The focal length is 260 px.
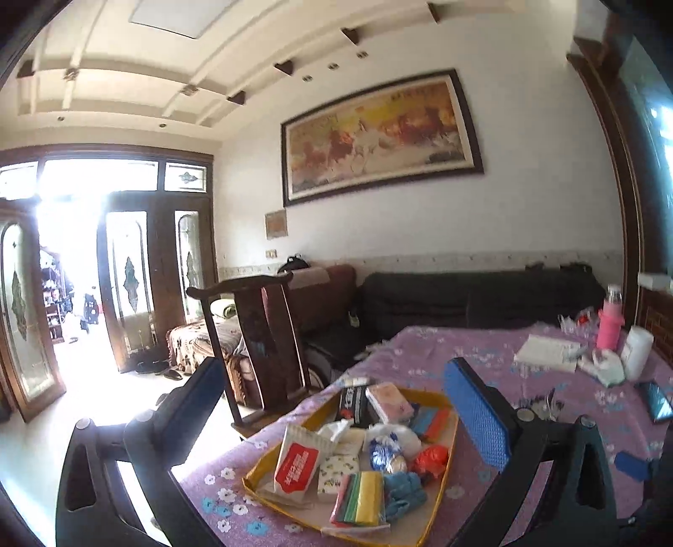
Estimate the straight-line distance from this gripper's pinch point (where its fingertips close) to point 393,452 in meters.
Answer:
0.26

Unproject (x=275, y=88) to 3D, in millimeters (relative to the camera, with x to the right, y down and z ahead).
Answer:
(-640, -2065, 2137)

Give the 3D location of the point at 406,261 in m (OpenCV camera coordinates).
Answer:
(0.569, -0.173, 2.001)

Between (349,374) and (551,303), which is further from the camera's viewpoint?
(551,303)

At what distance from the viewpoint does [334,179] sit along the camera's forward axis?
223.8 cm

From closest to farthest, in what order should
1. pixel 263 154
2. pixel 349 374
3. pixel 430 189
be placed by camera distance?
pixel 349 374
pixel 430 189
pixel 263 154

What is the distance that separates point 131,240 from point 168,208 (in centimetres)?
64.5

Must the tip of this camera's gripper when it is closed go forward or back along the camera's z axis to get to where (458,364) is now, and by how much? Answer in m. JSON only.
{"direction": "back", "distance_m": 0.038}

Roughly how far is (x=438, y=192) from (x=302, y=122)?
1624 millimetres

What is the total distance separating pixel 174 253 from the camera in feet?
9.10

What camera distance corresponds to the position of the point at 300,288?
1633 mm

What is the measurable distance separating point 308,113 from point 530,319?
2.70 meters

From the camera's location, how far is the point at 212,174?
325.4 centimetres

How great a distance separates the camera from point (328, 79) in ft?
6.78

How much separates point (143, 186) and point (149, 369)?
2.18 metres

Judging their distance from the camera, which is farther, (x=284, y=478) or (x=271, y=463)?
(x=271, y=463)

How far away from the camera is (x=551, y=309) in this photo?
121.3 cm

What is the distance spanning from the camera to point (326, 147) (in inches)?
88.12

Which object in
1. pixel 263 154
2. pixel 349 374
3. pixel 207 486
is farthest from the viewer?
pixel 263 154

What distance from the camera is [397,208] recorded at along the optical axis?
6.521ft

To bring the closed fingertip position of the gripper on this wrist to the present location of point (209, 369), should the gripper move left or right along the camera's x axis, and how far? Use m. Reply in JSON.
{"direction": "left", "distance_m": 0.049}

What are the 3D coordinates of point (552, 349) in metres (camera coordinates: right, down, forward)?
(0.618, 0.188, 0.523)

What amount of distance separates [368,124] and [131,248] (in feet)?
9.39

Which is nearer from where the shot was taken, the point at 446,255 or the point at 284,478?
the point at 284,478

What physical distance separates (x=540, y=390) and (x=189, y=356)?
98.01 inches

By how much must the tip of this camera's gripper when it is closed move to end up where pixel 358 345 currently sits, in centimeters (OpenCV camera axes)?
(15.0, 37.6, 154.1)

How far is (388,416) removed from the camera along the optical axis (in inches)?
14.22
